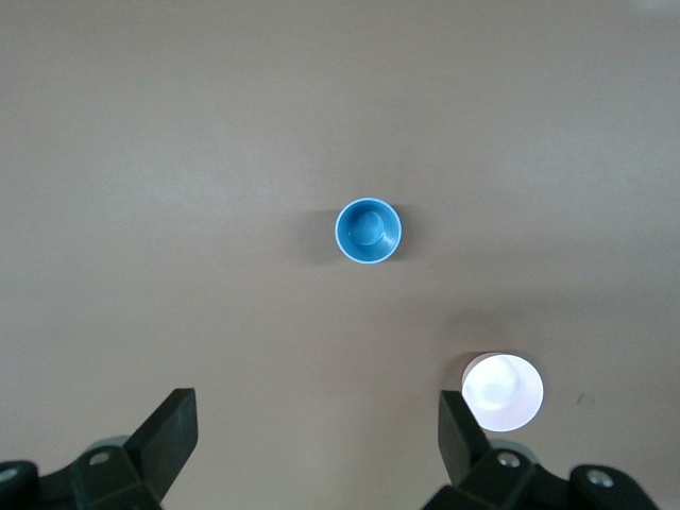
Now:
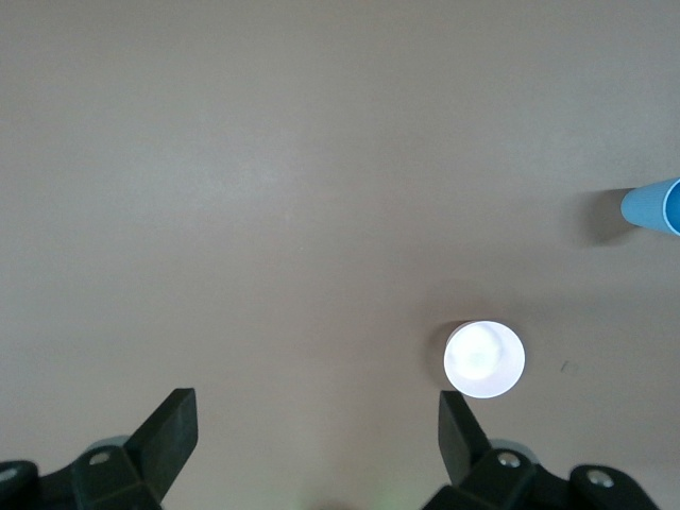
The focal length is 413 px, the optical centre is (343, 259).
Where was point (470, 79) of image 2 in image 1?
[492, 110]
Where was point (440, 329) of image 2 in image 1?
[457, 360]
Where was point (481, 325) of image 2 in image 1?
[499, 358]
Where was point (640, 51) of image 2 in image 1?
[661, 87]
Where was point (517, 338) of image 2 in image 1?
[535, 370]
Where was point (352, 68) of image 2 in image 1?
[374, 97]
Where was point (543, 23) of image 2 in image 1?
[566, 58]
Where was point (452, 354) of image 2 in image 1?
[469, 385]
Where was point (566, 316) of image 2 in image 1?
[584, 348]
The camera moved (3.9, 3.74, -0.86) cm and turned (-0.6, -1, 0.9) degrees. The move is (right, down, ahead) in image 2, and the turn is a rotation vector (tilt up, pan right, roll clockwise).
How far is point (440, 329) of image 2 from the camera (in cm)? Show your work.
Match in image 1: (457, 360)
Lens distortion: small
Corrected for the turn = (457, 360) rotated by (0.6, 1, -0.9) degrees = (466, 354)
Disparity in x = 466 - 440 = 26 px
Pixels from centre = 466 - 343 = 123 px
Depth = (focal length * move right - pixels from centre * move ahead) / disparity = (413 * 3.9 - 123 * (-0.86)) / 26 = (1610.7 - (-105.78)) / 26 = 1716.48 / 26 = 66.0 cm
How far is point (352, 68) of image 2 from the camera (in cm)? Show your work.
Match in image 1: (374, 97)
Lens distortion: small
Corrected for the turn = (374, 97) rotated by (0.6, 1, -0.9) degrees = (379, 91)
Disparity in x = 379 - 352 = 27 px
Pixels from centre = 379 - 343 = 36 px
Depth = (focal length * move right - pixels from centre * move ahead) / disparity = (413 * 3.9 - 36 * (-0.86)) / 27 = (1610.7 - (-30.96)) / 27 = 1641.66 / 27 = 60.8 cm
